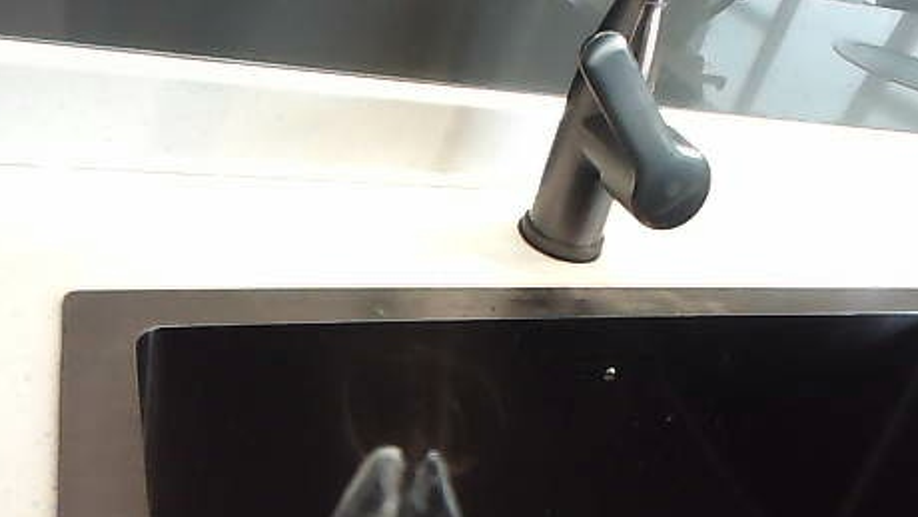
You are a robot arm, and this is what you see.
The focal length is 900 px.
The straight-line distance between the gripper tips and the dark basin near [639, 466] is 0.425 m.
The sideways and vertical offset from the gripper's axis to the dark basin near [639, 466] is 0.083 m right and 0.315 m down.
